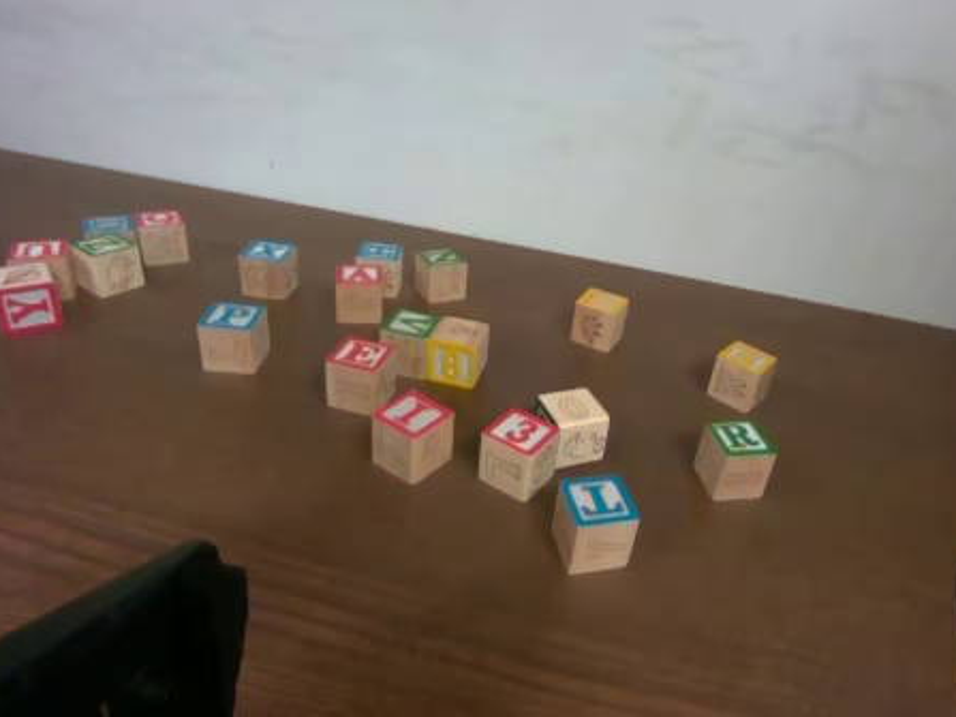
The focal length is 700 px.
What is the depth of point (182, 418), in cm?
37.1
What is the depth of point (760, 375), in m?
0.439
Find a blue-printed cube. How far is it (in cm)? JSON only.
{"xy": [236, 330], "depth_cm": 39.6}
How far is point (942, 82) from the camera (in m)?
0.522
